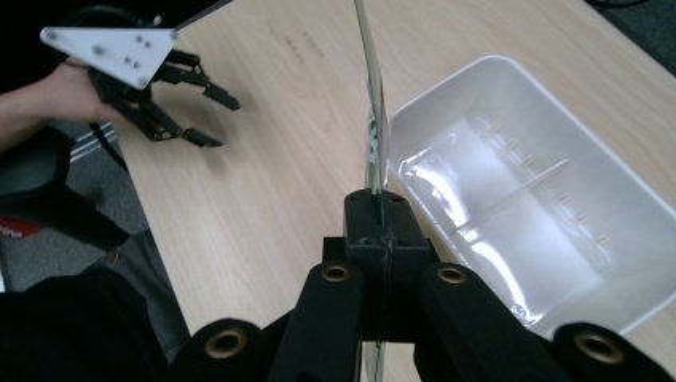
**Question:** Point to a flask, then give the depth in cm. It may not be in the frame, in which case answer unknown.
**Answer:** unknown

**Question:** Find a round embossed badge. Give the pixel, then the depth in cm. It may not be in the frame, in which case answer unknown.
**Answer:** unknown

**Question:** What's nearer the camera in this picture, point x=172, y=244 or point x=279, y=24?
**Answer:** point x=172, y=244

